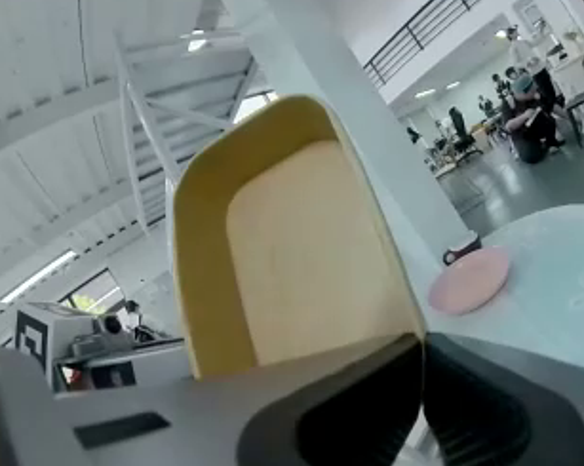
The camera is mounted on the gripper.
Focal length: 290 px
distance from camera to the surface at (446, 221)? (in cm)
approx. 91.3 cm
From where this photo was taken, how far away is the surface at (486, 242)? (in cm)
approx. 77.0 cm
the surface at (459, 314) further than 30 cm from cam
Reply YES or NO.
YES
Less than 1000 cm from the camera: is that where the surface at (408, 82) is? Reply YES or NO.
YES
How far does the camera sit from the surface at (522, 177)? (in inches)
approx. 81.2 in
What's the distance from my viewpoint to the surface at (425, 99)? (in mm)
approx. 6060 mm
